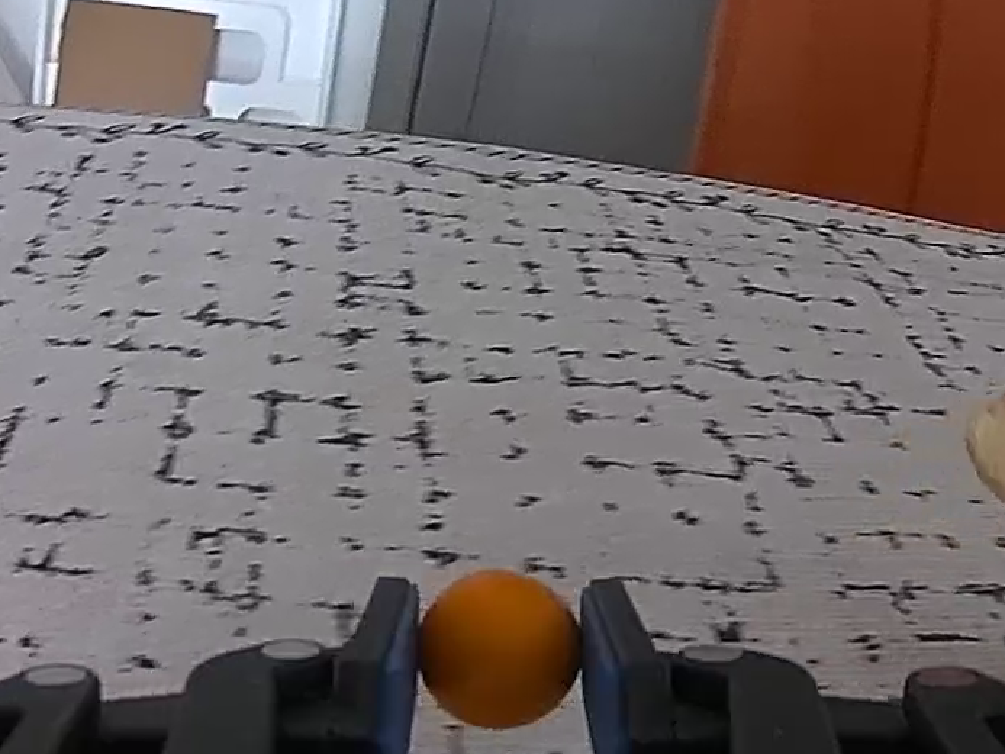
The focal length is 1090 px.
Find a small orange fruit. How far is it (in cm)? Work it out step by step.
Position in the image: (496, 634)
Endpoints: (499, 570), (499, 728)
Span in the image = 728 − 570 = 158 px
True span ≈ 2.0 cm
Depth = focal length × true span ÷ span in the image = 1090 × 2.0 ÷ 158 = 13.8 cm
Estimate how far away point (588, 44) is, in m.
1.702
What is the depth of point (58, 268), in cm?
33.7
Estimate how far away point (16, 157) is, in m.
0.406
